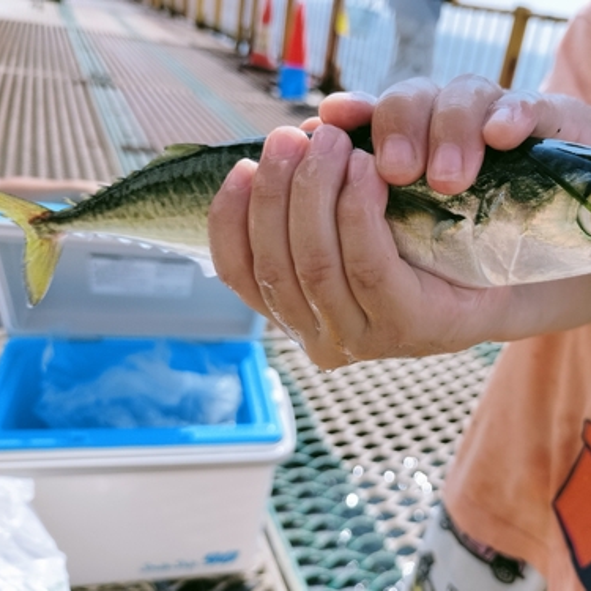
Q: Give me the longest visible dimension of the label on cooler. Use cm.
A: It's 10.1 cm long.
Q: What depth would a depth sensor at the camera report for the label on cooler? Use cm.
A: 78.8 cm.
